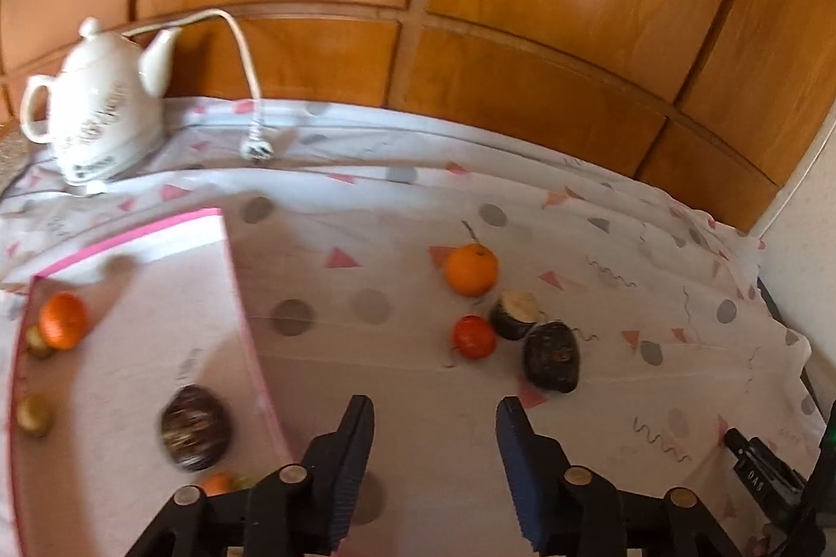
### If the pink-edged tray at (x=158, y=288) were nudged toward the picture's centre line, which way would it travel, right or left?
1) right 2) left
1

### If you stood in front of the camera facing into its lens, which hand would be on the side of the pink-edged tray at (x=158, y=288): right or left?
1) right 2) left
1

